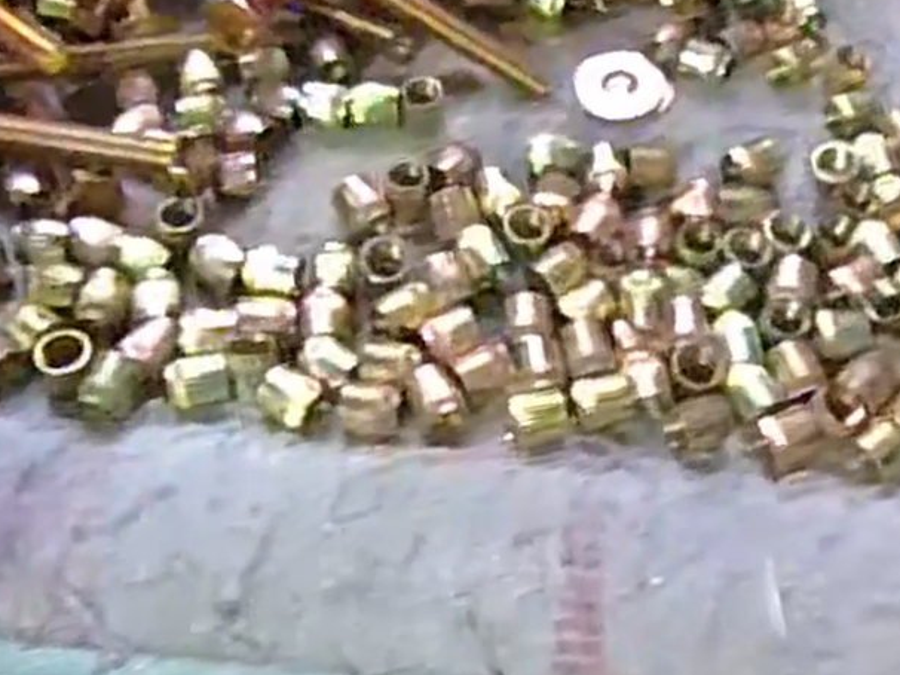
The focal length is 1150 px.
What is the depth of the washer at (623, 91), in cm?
32.7
